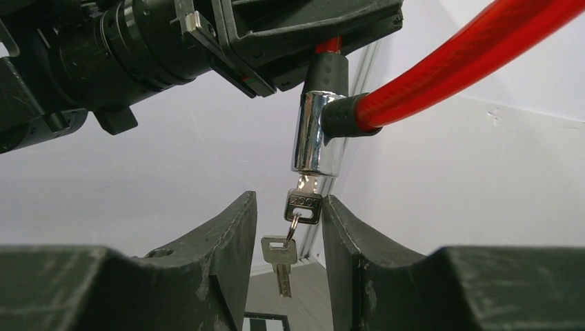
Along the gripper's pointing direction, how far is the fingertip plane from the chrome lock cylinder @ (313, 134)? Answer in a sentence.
Moving straight along its axis, the tool tip reaches the level of the chrome lock cylinder @ (313, 134) after 1.8 cm.
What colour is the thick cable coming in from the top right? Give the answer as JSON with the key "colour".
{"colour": "red"}
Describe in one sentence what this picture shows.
A cable lock with keys hanging from its shiny metal cylinder is seen up close against a pale wall, with a pair of dark gripper fingers below.
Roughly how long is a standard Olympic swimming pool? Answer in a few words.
50 metres
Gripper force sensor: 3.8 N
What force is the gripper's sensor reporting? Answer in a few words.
3.8 N
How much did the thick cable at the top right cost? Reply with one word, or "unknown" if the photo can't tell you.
Unknown
